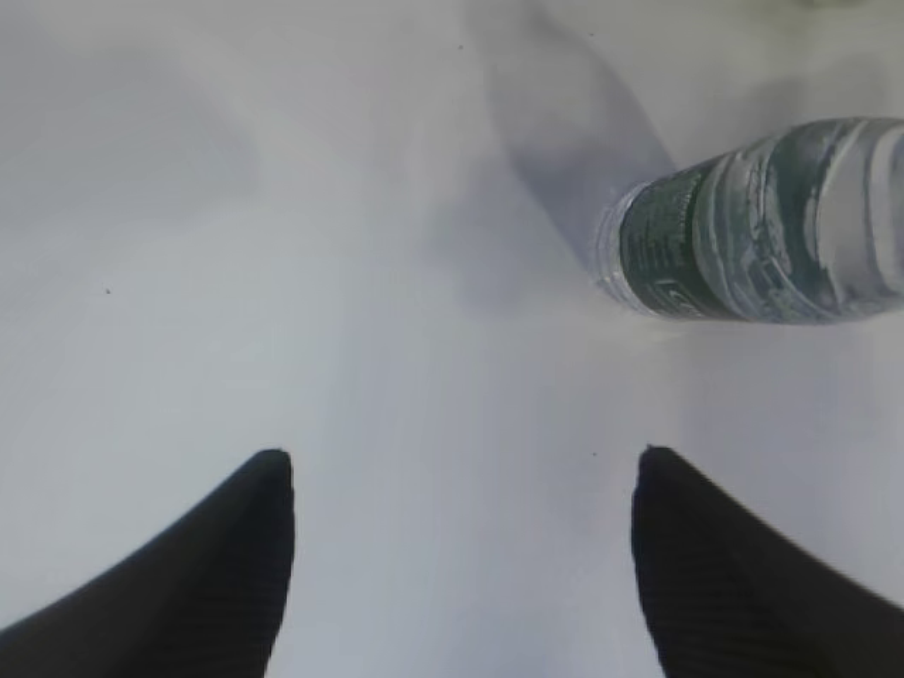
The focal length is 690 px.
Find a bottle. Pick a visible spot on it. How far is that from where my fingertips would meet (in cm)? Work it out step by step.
Where the fingertips would meet: at (465, 498), depth ≈ 12.0 cm
Bottle: at (783, 229), depth ≈ 18.2 cm
Ahead = object depth - fingertip depth = 18.2 - 12.0 = 6.2 cm
Right of the fingertips ≈ 8.4 cm
Down from the fingertips ≈ -5.4 cm
Distance = √(ahead² + right² + down²) = √(6.2² + 8.4² + (-5.4)²) = 11.8 cm
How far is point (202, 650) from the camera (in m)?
0.081
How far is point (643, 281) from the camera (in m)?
0.251
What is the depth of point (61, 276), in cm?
25.3
